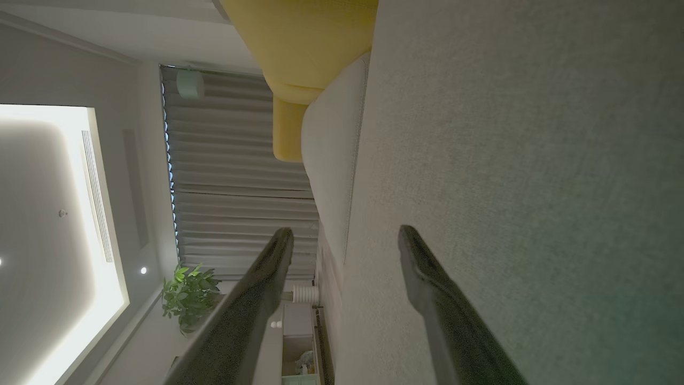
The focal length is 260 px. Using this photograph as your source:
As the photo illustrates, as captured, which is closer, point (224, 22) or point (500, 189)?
point (500, 189)

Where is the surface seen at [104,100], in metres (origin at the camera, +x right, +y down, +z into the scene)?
(-2.337, -1.117, 2.485)

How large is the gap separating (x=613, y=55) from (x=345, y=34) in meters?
0.566

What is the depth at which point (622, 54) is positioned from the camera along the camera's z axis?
0.081m

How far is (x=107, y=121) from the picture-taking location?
2.558 m

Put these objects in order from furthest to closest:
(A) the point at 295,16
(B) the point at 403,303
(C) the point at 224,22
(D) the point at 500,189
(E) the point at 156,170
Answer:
(E) the point at 156,170 > (C) the point at 224,22 > (A) the point at 295,16 > (B) the point at 403,303 > (D) the point at 500,189

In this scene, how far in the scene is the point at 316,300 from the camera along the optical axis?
3.436 m

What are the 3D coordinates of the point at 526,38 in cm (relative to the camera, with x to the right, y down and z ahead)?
(8.3, -7.9, 11.4)

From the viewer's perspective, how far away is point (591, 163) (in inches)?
3.58

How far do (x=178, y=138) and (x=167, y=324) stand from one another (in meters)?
2.311

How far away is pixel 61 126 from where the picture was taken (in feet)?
7.210

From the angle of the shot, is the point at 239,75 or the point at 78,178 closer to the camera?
the point at 78,178

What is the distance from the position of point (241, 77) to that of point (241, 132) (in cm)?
66.5

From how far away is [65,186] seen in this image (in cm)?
231.1

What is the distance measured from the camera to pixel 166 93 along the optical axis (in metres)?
3.138

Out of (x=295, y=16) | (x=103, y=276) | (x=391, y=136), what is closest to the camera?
(x=391, y=136)

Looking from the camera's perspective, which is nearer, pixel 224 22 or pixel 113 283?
pixel 224 22

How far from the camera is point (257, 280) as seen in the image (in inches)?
3.11

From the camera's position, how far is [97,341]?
253.2cm

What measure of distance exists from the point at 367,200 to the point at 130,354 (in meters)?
3.659

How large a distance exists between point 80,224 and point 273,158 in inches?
84.37

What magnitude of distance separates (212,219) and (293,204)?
1.134 m

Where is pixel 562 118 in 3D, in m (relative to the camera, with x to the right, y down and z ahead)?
(0.086, -0.037, 0.100)
